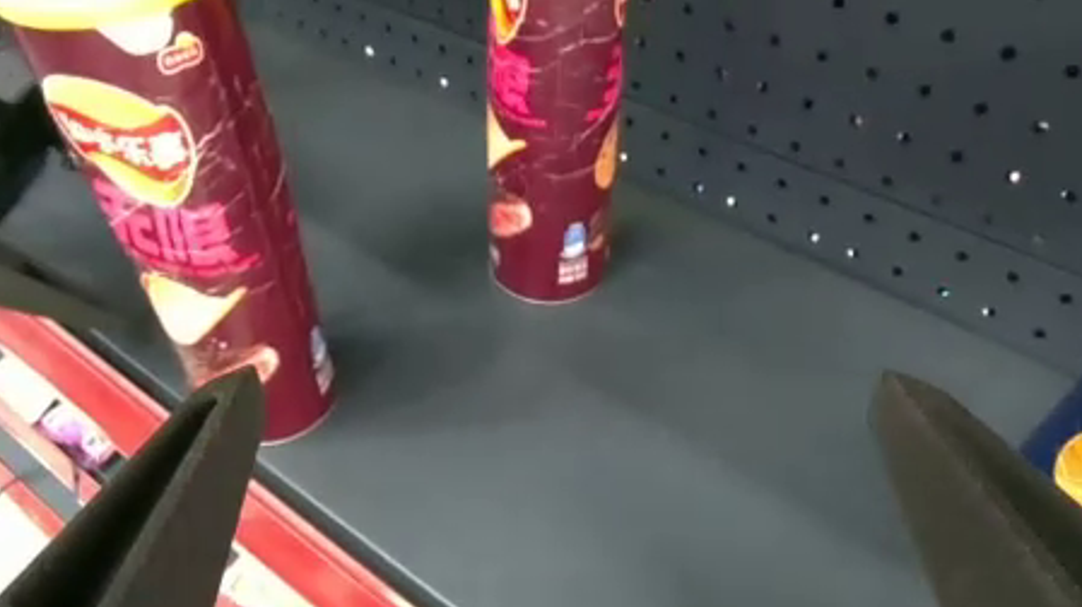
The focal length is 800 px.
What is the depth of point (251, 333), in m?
0.306
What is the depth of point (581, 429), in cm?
36.4
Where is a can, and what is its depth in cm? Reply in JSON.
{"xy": [133, 49], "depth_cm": 21.5}
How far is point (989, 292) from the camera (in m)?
0.387
